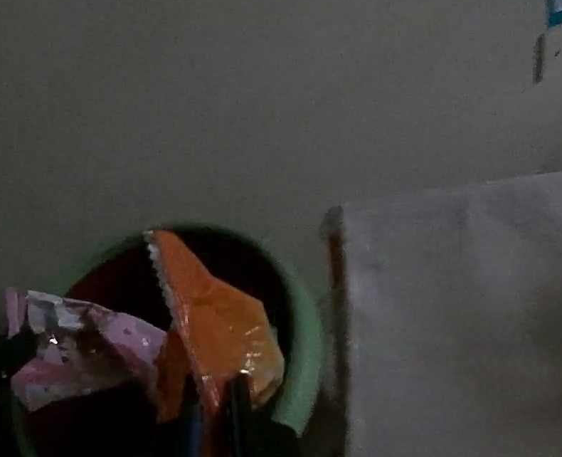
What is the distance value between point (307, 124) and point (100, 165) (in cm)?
22.0

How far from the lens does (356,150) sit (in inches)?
20.49

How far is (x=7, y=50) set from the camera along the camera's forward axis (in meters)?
0.28

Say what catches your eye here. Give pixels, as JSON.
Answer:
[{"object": "orange wrapper", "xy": [212, 309]}]

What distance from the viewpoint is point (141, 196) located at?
432mm

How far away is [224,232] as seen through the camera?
12.68 inches

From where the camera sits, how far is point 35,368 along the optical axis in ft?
0.71

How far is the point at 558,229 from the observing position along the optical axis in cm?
27.4

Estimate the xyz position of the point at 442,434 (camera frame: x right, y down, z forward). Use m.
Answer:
(0.096, 0.113, 0.217)

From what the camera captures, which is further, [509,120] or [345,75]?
[509,120]

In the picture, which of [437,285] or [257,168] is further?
[257,168]

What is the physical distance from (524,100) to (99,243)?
64.6 centimetres

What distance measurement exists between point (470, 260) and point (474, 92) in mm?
361

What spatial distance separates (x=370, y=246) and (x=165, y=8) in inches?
9.96

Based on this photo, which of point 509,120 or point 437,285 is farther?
point 509,120

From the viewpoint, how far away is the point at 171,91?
37.7 centimetres

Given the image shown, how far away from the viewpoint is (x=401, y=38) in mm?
444

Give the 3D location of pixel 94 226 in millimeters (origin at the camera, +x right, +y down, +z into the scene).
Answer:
(-192, -6, 426)
